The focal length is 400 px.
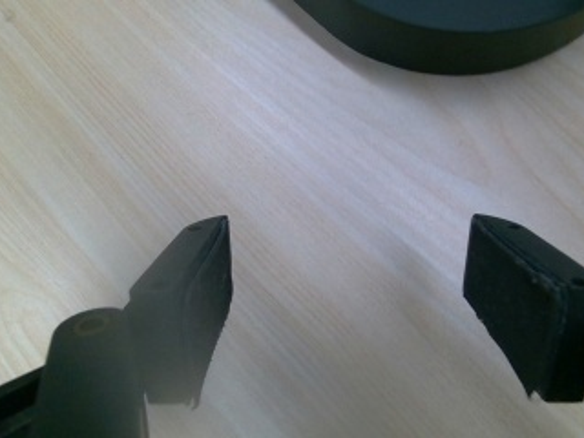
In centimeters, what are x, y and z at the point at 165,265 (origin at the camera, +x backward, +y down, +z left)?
(-7.9, 0.9, 2.5)

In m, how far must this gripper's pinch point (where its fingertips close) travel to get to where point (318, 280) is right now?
0.04

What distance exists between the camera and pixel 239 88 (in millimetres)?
165

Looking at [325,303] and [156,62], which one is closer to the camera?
[325,303]

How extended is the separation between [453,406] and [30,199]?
187 millimetres

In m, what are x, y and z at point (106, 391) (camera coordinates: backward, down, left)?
(-0.055, 0.023, 0.025)

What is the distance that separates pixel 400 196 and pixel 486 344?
6.1cm

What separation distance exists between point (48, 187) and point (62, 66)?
5.5cm

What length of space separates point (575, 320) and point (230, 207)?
0.12 m

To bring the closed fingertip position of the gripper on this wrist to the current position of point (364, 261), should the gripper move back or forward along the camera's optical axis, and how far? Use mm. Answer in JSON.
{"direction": "forward", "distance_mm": 36}

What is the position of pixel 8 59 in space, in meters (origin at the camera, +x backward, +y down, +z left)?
(-0.187, -0.073, 0.128)

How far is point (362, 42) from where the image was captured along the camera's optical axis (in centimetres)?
15.1

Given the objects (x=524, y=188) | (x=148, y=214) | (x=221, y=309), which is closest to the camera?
(x=221, y=309)

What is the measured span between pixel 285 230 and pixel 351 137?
0.146ft

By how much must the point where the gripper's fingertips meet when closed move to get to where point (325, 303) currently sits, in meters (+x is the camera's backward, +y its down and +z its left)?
(-0.036, 0.025, 0.003)

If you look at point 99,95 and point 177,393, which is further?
point 99,95

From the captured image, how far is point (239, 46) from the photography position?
168mm

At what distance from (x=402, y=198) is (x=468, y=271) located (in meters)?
0.05

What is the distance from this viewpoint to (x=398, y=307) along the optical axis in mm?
143

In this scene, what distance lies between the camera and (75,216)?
16.9cm

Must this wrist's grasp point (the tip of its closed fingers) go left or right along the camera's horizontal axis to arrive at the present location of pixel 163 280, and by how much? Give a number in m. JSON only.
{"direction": "left", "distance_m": 0.039}

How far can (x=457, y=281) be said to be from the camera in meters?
0.14

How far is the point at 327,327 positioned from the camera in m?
0.15

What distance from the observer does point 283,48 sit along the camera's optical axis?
0.539 feet

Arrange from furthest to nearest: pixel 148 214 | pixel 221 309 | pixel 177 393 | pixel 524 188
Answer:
1. pixel 148 214
2. pixel 524 188
3. pixel 221 309
4. pixel 177 393

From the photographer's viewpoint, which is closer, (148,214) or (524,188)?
(524,188)

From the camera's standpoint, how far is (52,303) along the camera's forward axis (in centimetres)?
16.6
